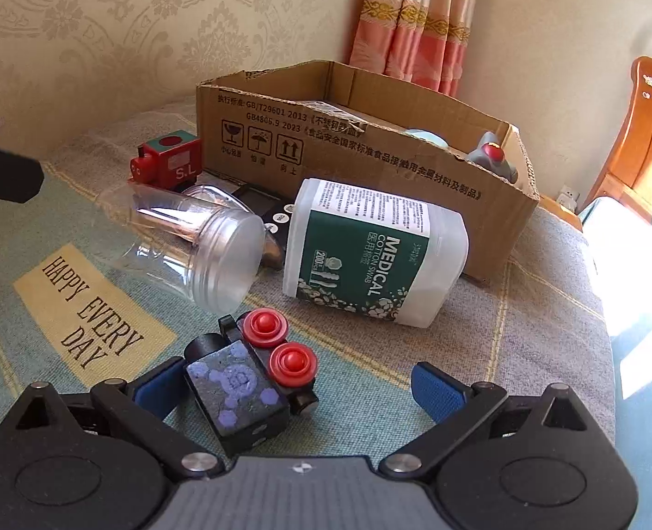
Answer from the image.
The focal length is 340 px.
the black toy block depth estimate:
10.7 cm.
